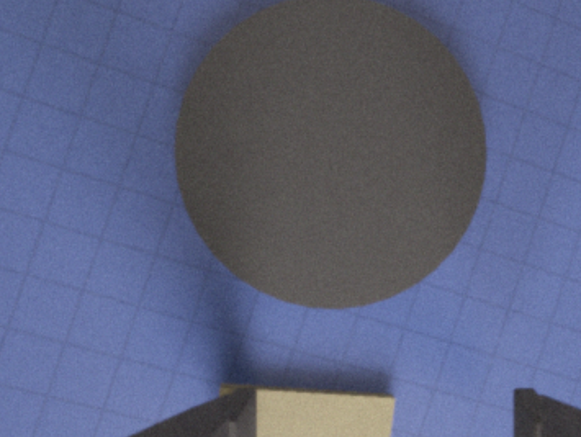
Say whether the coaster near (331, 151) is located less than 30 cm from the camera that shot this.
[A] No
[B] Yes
B
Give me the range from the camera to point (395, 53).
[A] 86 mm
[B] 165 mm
B
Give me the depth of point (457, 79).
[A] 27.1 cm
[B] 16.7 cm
B
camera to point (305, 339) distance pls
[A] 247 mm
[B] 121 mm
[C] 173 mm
C
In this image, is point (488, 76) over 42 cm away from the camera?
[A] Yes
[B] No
B
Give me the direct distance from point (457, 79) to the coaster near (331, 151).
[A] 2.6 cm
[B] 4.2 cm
B
